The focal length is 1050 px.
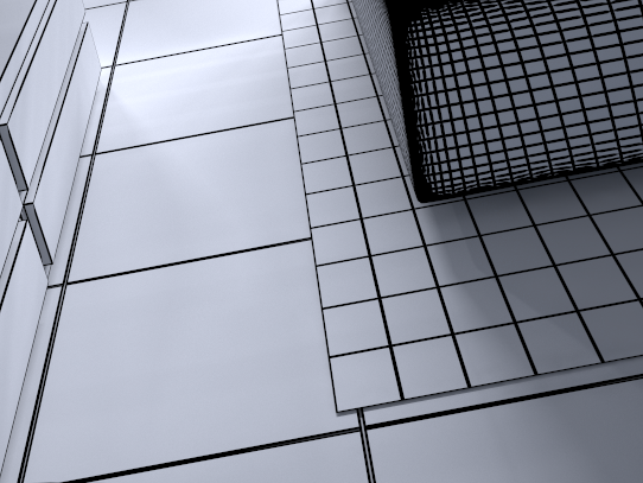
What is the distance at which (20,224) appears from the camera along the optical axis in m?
2.22

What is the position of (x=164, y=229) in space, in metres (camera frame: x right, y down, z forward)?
(-0.37, -0.03, 2.50)

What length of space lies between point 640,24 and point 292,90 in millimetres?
1171

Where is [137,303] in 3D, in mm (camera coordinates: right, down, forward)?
(-394, 129, 2275)

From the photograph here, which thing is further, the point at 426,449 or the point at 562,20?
the point at 562,20

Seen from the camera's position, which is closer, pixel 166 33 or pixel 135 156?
pixel 135 156

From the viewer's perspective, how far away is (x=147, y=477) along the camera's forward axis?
6.10ft

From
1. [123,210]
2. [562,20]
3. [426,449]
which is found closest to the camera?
[426,449]

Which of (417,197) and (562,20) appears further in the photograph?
(417,197)

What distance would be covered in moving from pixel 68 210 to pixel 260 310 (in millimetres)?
724

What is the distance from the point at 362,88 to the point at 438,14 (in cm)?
91

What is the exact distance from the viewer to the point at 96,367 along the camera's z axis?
2.12 m

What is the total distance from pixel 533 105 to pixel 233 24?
1605 millimetres

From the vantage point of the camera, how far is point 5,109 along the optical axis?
88.1 inches

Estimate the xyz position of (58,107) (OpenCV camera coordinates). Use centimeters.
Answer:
(-68, -35, 268)

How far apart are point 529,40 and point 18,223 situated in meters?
1.13

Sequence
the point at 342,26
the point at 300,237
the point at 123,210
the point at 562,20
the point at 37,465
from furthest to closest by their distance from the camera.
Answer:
the point at 342,26, the point at 123,210, the point at 300,237, the point at 562,20, the point at 37,465

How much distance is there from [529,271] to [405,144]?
38 cm

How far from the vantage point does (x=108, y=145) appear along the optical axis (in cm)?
291

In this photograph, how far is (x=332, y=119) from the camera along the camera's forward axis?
2.82 metres

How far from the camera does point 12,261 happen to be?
2.10 m

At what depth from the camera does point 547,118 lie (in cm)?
219

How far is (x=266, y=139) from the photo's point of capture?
2790 mm
